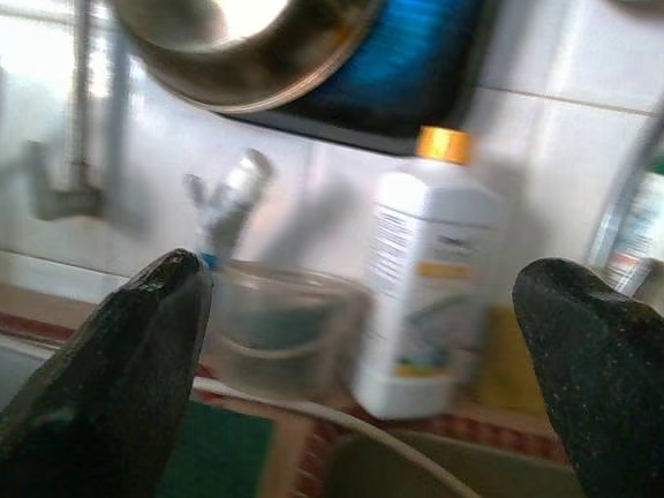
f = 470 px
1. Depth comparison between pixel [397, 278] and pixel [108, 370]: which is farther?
pixel [397, 278]
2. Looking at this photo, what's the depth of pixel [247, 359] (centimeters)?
roughly 34.3 centimeters
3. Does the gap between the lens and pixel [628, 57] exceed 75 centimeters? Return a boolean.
false
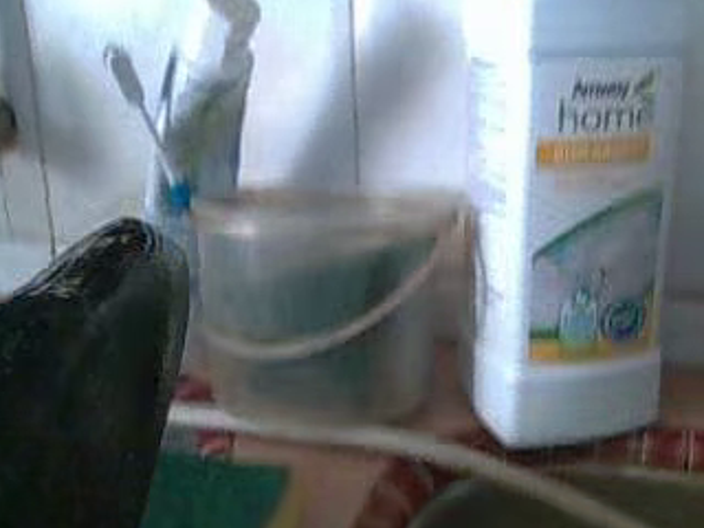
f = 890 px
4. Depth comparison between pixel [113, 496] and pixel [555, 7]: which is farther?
pixel [555, 7]
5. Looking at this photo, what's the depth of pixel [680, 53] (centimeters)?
roughly 31.6 centimeters
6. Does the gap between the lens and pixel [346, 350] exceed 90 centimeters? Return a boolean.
false
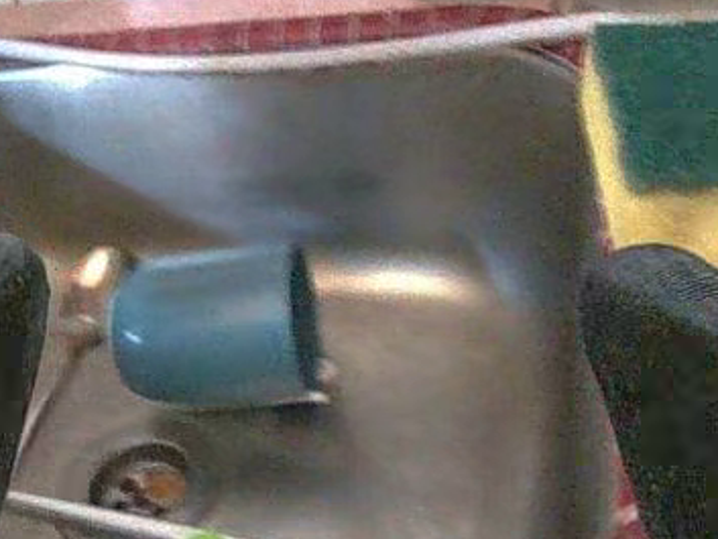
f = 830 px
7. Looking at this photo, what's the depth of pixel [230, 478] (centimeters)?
roughly 38.8 centimeters
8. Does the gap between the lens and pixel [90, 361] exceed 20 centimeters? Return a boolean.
true
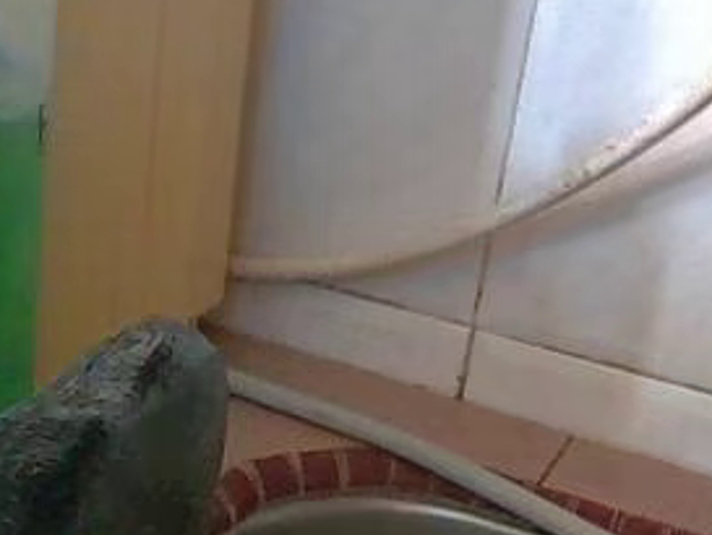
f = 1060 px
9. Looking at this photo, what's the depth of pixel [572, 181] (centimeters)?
roughly 43.4 centimeters
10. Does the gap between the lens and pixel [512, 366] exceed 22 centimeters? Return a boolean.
true
